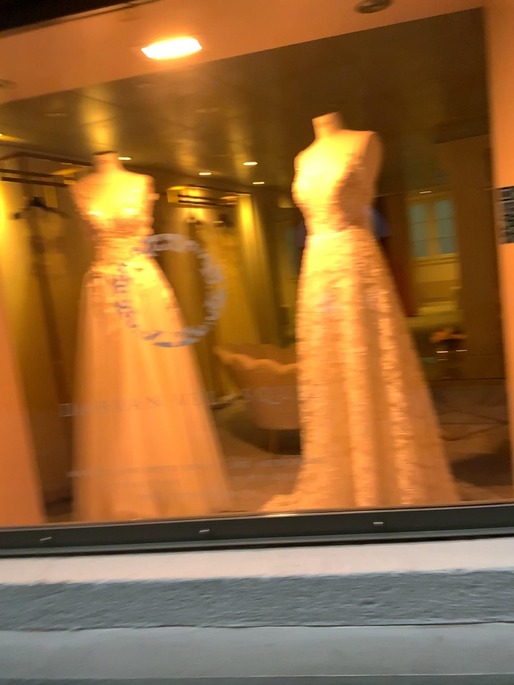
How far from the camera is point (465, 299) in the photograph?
446 centimetres

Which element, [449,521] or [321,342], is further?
[321,342]

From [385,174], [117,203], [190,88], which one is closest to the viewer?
[117,203]

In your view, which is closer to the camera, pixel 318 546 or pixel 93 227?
pixel 318 546

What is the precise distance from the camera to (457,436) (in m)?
3.52

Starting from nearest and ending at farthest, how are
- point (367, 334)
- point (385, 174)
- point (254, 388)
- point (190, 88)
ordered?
point (367, 334) < point (190, 88) < point (254, 388) < point (385, 174)

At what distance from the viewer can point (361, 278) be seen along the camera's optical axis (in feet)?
7.50

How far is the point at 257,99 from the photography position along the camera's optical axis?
3.33 m

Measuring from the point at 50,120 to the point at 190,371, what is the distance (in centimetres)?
172

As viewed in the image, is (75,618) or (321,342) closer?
(75,618)

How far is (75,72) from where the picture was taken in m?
2.12

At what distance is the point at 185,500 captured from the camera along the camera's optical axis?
2.34 m

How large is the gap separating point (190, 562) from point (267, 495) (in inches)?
37.7

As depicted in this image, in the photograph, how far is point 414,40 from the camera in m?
2.64

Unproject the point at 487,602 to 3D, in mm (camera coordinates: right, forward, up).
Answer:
(600, 1483, -693)

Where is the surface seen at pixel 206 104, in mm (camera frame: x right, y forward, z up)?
(-284, 3268, 1319)

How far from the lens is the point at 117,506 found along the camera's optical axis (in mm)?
2434

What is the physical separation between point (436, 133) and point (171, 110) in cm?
218

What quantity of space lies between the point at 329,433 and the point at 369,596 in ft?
2.95

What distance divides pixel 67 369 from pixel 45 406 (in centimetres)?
29

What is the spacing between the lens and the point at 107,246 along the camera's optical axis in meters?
2.51

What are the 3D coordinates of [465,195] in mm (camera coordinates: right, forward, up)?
(1607, 4375, 1069)

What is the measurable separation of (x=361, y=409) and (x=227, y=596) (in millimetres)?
979
